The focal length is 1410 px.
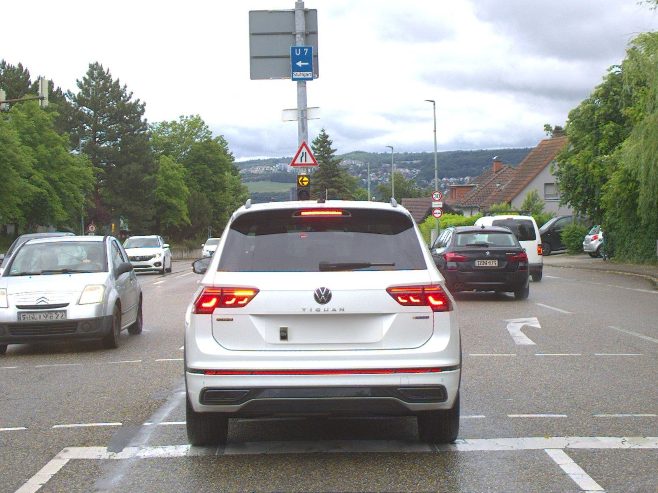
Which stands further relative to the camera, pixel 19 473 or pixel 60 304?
pixel 60 304

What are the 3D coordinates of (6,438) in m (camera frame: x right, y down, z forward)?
(-2.35, 1.39, 10.29)

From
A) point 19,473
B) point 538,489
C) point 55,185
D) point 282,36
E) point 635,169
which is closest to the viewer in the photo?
point 538,489

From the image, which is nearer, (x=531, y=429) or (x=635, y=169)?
(x=531, y=429)

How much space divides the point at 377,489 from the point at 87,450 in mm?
2411

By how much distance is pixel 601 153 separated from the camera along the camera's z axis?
52398 mm

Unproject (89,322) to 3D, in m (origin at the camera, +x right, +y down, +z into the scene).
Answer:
(-3.04, 0.96, 17.89)

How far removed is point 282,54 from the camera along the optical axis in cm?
4080

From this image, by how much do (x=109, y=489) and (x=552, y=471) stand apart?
2.65 meters

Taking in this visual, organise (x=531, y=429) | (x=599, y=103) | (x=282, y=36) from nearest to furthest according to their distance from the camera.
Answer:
(x=531, y=429), (x=282, y=36), (x=599, y=103)

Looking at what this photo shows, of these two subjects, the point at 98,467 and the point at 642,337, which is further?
the point at 642,337

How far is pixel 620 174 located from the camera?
1904 inches

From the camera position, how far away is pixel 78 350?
58.8 feet

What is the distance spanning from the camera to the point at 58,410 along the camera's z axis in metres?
11.8

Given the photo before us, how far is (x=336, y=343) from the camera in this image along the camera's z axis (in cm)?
861

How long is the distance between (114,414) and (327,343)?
3.35 meters

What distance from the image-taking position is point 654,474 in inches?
336

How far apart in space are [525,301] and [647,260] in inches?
919

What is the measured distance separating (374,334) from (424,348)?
32cm

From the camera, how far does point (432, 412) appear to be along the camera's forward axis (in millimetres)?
8584

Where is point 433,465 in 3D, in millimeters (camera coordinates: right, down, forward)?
(663, 1382, 8941)

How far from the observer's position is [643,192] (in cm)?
4620

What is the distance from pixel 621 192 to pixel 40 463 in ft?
132
